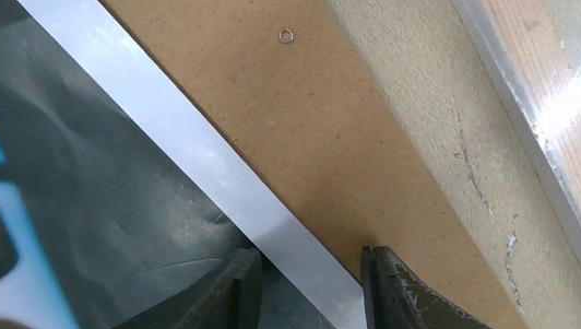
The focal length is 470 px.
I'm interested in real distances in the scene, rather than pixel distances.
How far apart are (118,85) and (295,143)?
5.3cm

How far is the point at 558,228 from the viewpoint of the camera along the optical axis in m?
0.148

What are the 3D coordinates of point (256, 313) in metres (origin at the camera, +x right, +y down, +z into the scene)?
(-0.010, 0.043, 0.135)

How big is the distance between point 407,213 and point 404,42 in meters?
0.053

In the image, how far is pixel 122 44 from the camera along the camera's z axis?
0.452ft

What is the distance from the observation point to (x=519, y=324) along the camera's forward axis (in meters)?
0.154

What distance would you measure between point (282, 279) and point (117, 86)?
0.252 feet

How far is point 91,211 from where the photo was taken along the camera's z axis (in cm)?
15.1

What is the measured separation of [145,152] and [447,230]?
0.318ft

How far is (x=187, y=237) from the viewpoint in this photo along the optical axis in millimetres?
152

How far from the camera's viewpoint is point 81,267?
156 millimetres

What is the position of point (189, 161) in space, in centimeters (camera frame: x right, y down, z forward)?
(-3.0, -0.1, 14.5)

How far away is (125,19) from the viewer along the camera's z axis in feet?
0.450

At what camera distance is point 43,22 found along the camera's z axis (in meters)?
0.138

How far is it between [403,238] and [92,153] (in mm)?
99

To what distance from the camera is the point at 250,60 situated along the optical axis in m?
0.138

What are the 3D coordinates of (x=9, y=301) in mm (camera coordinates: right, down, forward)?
(-91, 45, 160)

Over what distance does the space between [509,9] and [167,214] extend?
120 millimetres
